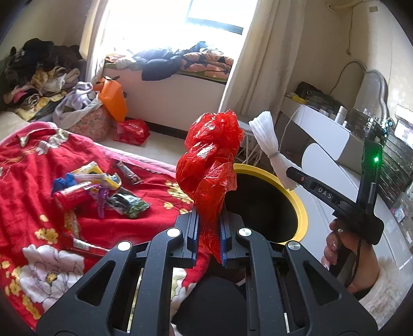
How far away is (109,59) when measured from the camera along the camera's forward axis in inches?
47.88

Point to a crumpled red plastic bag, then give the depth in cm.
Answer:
(210,165), 10.6 cm

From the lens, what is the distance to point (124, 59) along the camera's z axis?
1199 millimetres

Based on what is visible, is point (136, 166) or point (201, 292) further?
point (136, 166)

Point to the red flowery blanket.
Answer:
(31, 214)

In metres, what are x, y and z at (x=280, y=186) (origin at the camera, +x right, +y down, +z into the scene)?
(0.211, 0.062, 0.415)

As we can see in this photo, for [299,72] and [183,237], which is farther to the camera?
[299,72]

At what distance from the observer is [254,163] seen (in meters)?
1.236

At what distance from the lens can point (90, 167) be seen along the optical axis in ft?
0.895

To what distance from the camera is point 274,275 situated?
0.152ft

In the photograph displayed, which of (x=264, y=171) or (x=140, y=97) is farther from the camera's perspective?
(x=140, y=97)

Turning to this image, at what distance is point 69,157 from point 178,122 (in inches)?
51.48

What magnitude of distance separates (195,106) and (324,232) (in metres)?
1.365

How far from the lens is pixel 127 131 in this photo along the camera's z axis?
1.291m

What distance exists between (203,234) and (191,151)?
0.058 meters

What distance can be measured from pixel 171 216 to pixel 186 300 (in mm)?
144

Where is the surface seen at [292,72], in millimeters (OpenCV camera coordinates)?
(748, -795, 1064)

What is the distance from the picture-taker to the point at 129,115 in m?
1.497

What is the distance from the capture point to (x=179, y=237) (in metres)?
0.074
